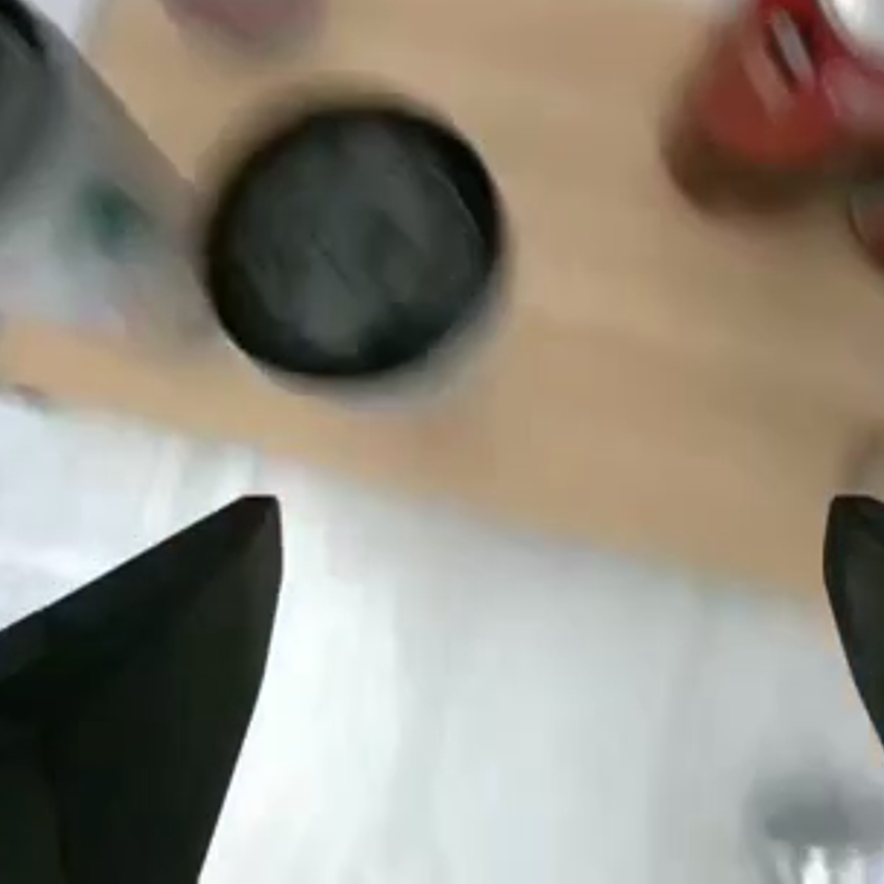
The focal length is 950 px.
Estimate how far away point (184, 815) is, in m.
0.080
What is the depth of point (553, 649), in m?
0.352
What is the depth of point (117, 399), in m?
0.315
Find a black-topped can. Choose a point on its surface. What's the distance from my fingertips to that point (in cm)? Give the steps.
Where the fingertips would meet: at (545, 535), depth ≈ 11.0 cm
Black-topped can: at (356, 242), depth ≈ 17.2 cm
Ahead = object depth - fingertip depth = 17.2 - 11.0 = 6.2 cm
Right of the fingertips ≈ -2.9 cm
Down from the fingertips ≈ -4.2 cm
Total distance = √(ahead² + right² + down²) = √(6.2² + (-2.9)² + (-4.2)²) = 8.0 cm
